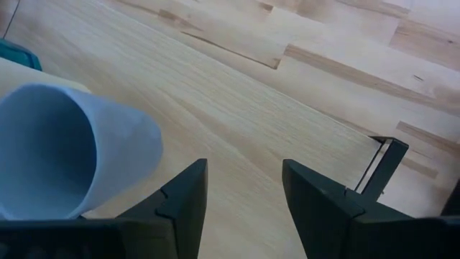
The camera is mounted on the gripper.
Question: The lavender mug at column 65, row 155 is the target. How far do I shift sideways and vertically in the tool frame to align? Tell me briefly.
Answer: Move 144 millimeters to the left and 31 millimeters down.

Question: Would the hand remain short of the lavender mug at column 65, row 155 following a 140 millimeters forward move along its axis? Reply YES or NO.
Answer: NO

